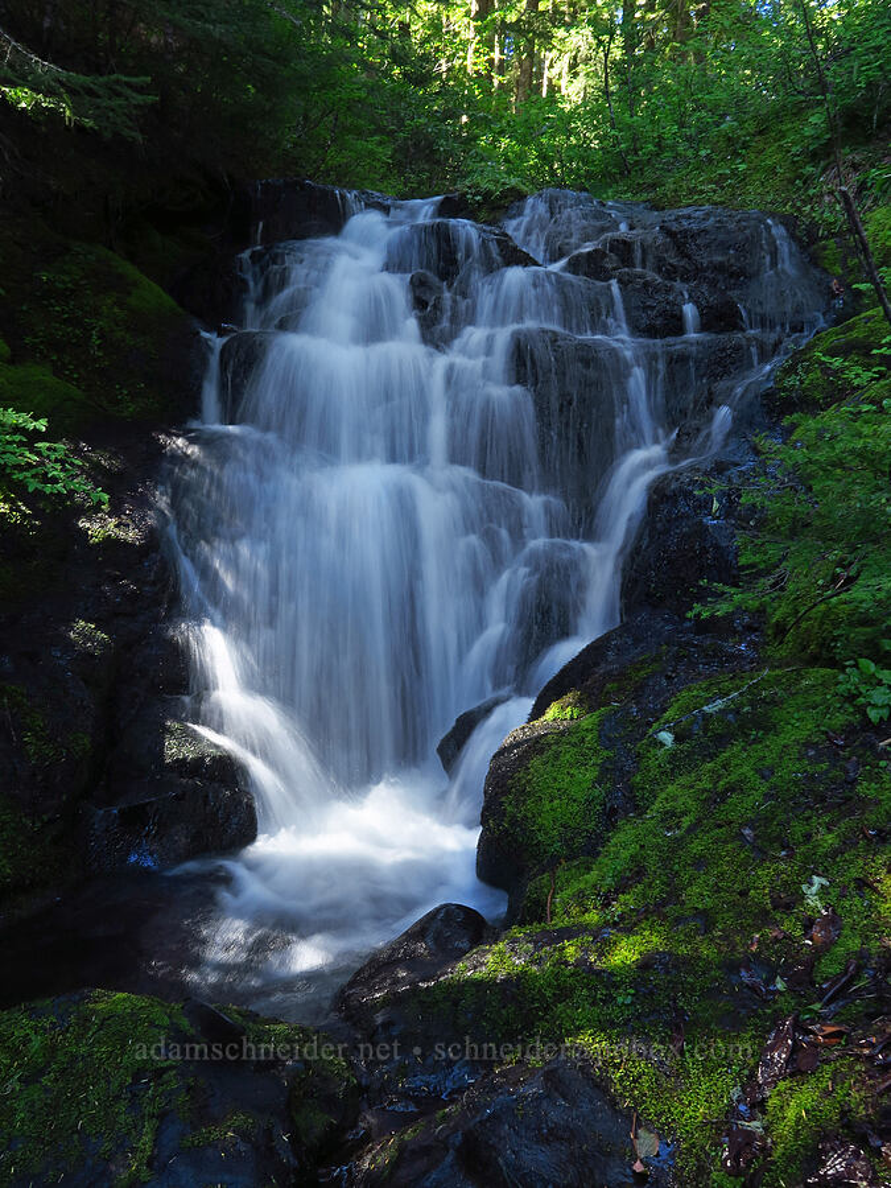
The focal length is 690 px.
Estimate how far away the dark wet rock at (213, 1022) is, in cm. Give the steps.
Edges: (186, 1002), (238, 1043)
Real size ≈ 27.0 cm
Size in pixels = √((238 − 186)² + (1043 − 1002)²) = 66 px
Distance from the camera = focal length × real size / size in pixels = 690 × 27.0 / 66 = 282.3 cm
